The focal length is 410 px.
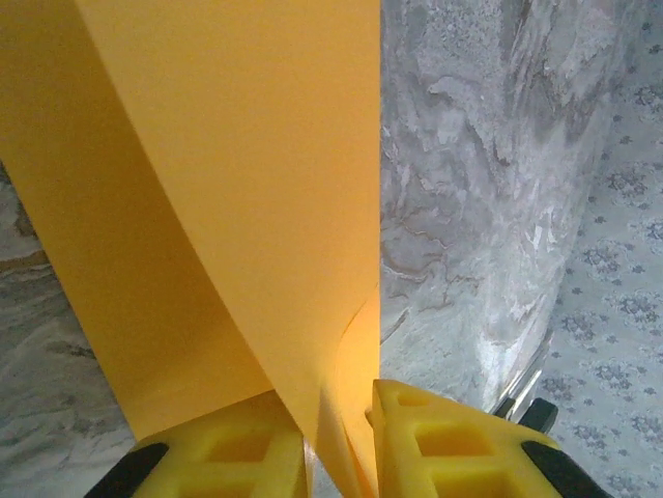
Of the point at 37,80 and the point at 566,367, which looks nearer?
the point at 37,80

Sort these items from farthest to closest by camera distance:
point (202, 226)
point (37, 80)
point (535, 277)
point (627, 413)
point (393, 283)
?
point (627, 413) → point (535, 277) → point (393, 283) → point (202, 226) → point (37, 80)

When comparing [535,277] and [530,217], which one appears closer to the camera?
[530,217]

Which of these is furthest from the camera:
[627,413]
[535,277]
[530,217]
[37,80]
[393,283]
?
[627,413]

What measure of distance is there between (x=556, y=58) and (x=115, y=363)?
296 mm

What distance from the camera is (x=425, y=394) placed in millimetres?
80

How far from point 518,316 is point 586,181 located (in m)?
0.203

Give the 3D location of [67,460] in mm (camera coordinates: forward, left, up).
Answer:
(85, 57, -44)

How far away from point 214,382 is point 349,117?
8.0 centimetres

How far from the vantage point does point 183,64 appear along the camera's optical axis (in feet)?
0.246

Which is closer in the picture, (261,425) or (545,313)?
(261,425)

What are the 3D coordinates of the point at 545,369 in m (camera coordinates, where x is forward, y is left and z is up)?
(0.690, -0.357, -0.205)

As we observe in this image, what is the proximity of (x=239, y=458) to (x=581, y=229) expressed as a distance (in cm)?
67.8

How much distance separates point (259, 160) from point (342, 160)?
1.32 inches

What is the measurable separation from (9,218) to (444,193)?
6.40 inches

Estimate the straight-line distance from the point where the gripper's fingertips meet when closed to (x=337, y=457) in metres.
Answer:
0.013

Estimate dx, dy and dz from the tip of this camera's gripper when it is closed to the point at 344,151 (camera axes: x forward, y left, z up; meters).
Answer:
(0.026, -0.001, 0.064)

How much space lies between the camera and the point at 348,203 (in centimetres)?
12.7

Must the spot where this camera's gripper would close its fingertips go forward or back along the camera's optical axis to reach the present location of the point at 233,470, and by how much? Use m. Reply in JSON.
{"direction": "back", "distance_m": 0.035}

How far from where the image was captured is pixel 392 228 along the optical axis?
6.33 inches

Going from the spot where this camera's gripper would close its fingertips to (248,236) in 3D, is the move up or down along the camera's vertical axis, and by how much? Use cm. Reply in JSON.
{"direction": "up", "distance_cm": 3.8}

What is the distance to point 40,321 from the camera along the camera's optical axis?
0.240 ft

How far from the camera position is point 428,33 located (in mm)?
141

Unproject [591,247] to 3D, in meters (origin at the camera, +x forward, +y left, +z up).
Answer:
(0.614, -0.388, 0.003)

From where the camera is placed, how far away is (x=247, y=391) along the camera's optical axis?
0.106 meters

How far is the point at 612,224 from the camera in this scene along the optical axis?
1.937 feet

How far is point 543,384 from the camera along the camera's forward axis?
2.285ft
